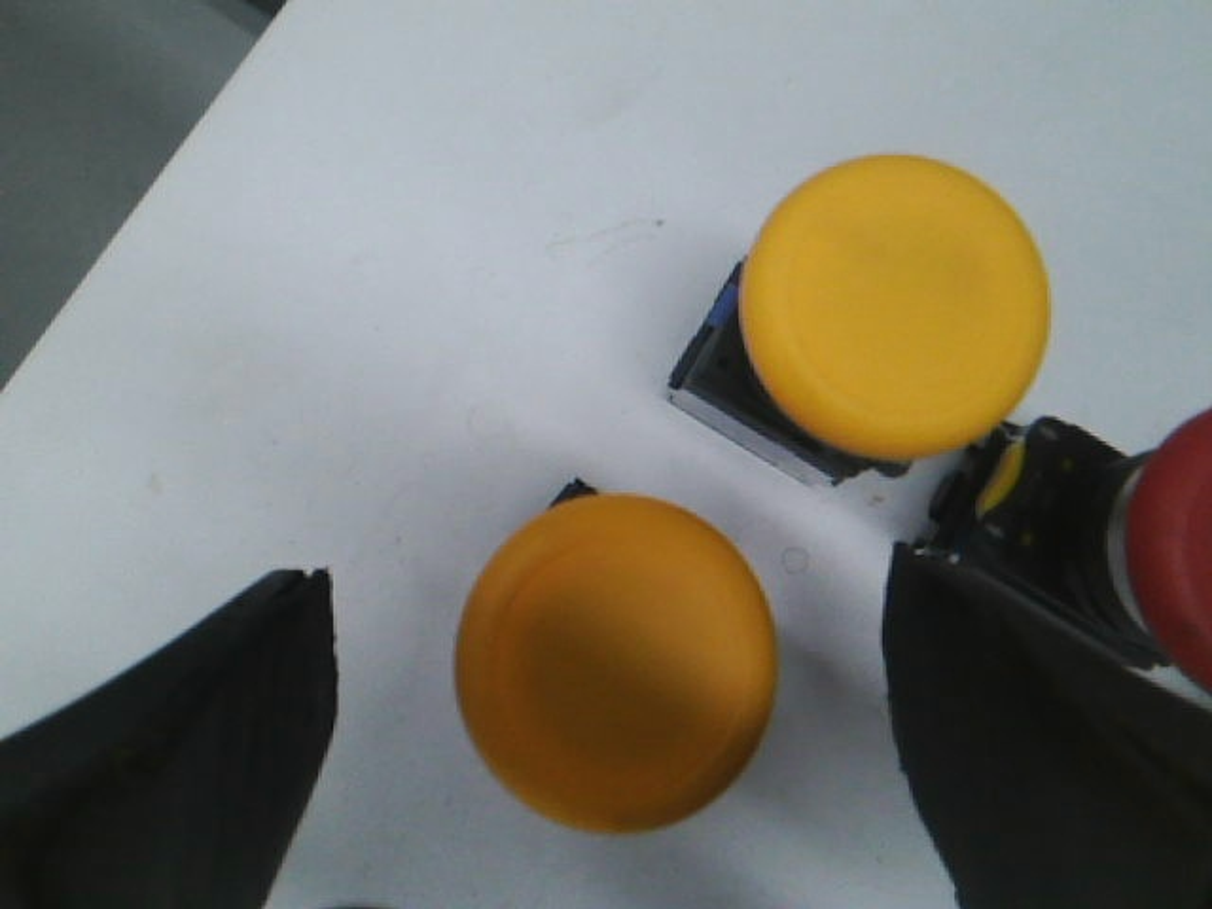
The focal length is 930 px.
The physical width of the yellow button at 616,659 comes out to 3.8 centimetres.
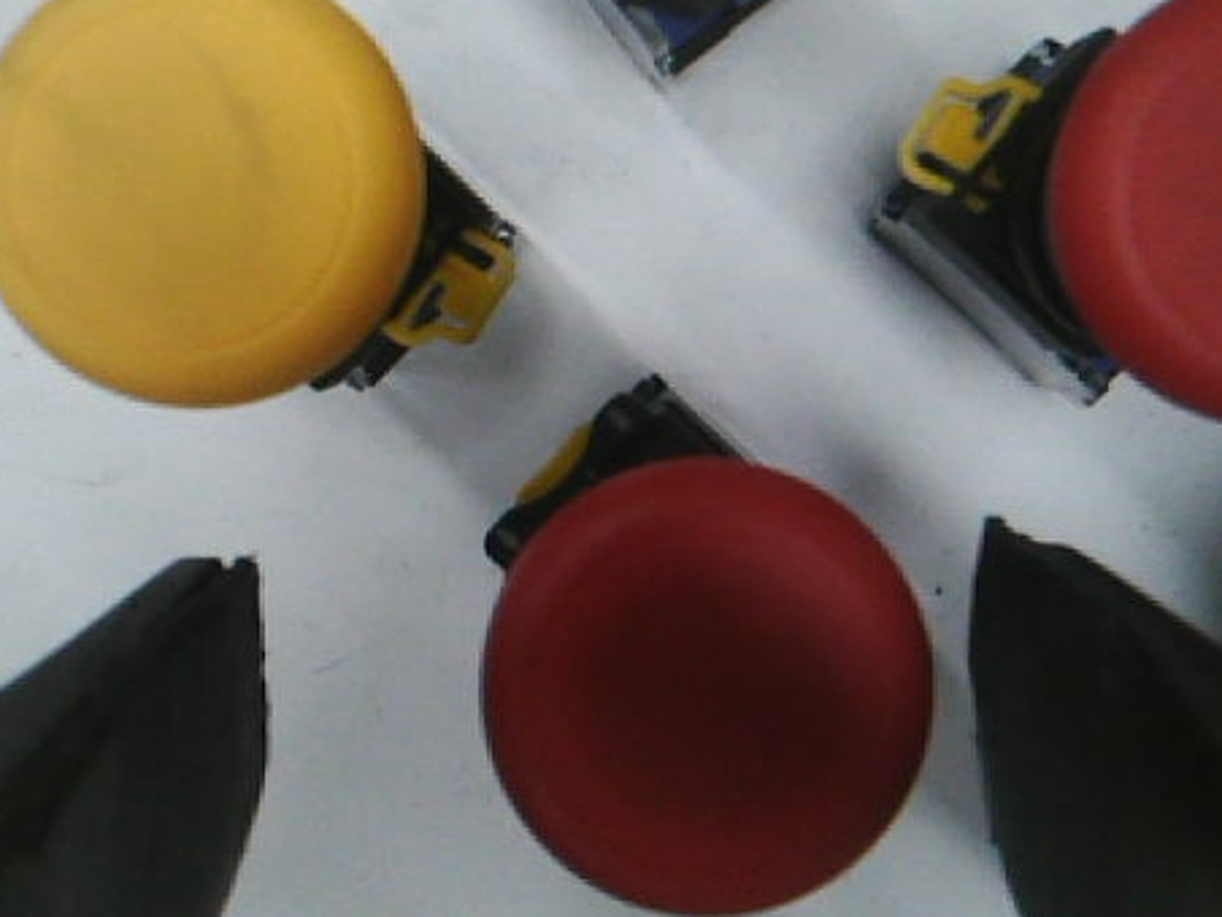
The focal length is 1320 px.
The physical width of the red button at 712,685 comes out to 3.8 centimetres.
